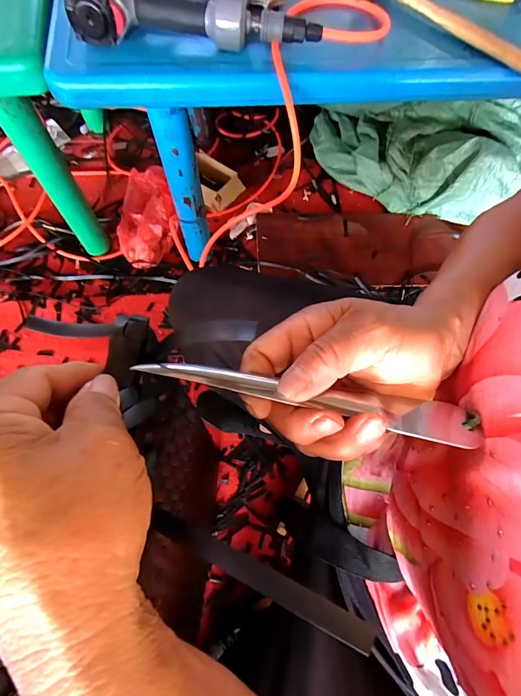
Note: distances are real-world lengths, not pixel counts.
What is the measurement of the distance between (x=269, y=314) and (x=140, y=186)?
0.764 m

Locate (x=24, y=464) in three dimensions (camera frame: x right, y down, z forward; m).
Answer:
(-0.070, 0.034, 0.109)

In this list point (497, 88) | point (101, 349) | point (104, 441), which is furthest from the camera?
point (101, 349)

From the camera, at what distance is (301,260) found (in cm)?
91.7

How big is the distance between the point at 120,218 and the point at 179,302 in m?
0.678

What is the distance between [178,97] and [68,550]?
0.512m

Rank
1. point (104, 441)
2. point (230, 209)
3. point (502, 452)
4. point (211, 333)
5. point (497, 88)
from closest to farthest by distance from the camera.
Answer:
point (104, 441) → point (502, 452) → point (211, 333) → point (497, 88) → point (230, 209)

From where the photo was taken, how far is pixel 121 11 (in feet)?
1.339

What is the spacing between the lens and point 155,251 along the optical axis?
0.894m

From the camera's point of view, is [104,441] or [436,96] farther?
[436,96]

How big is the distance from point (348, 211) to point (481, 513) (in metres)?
0.940

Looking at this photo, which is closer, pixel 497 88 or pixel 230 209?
pixel 497 88

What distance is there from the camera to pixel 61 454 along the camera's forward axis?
11.4cm

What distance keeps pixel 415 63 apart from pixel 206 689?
62.7 centimetres

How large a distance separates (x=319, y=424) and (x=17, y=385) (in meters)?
0.124

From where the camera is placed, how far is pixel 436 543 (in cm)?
20.6

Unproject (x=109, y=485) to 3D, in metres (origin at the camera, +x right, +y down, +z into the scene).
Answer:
(-0.046, 0.042, 0.113)

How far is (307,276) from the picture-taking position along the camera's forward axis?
90.4 cm

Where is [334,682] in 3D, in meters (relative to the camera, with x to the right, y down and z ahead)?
(0.060, 0.270, 0.297)

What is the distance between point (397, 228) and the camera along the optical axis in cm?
97.8

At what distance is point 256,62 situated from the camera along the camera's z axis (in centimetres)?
45.1

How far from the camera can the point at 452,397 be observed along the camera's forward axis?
22.4cm

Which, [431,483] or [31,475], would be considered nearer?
[31,475]
